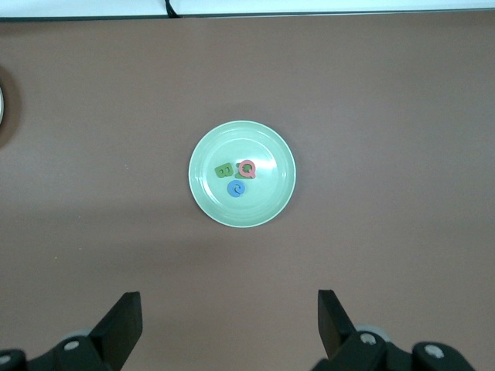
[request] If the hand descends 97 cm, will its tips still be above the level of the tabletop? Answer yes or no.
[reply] no
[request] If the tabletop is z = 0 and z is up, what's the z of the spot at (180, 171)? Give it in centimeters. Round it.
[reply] 0
